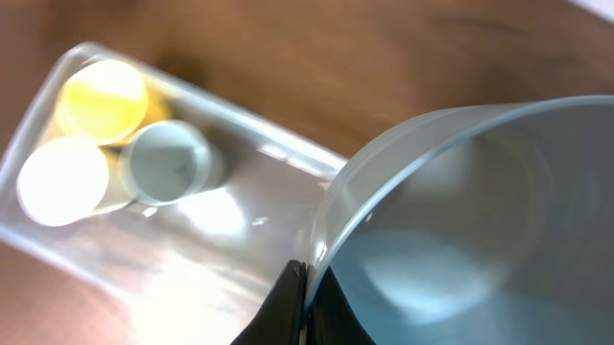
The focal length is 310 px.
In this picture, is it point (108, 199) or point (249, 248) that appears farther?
point (249, 248)

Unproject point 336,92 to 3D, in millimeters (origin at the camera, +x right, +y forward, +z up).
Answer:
(38, 373, 94)

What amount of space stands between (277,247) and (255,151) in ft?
0.38

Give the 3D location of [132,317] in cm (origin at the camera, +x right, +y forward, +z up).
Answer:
(-20.0, 36.0, -17.1)

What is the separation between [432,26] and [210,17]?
0.27 meters

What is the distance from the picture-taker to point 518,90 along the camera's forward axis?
0.37m

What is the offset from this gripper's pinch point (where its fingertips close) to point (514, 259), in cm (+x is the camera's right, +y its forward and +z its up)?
(9.6, 4.6, -0.5)

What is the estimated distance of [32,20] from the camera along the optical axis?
388mm

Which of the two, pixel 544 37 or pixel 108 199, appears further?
pixel 544 37

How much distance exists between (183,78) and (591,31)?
1.618 feet

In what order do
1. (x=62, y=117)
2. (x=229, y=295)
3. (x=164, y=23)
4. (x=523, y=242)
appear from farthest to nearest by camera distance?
1. (x=164, y=23)
2. (x=229, y=295)
3. (x=62, y=117)
4. (x=523, y=242)

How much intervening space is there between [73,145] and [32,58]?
0.20m

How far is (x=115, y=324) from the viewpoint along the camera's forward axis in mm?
360

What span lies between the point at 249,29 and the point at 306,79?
9.4 cm

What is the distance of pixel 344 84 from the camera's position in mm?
373

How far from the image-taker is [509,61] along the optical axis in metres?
0.37

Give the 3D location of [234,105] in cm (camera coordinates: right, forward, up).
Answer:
(-8.4, 37.4, 7.9)

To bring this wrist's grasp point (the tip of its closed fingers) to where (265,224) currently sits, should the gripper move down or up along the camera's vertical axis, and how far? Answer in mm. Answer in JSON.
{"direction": "down", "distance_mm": 28}

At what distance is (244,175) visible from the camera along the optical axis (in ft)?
1.21

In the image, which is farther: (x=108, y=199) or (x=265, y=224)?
(x=265, y=224)

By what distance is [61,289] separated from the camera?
0.36 meters

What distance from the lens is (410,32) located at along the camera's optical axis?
0.38m

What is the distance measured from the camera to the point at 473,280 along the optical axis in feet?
0.47

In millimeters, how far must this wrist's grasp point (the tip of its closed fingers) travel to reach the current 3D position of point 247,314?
300

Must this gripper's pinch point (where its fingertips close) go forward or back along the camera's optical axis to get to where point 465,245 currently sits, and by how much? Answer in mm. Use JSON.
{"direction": "forward", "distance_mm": 48}

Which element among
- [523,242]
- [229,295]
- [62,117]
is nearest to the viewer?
[523,242]

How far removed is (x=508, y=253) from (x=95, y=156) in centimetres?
32.2
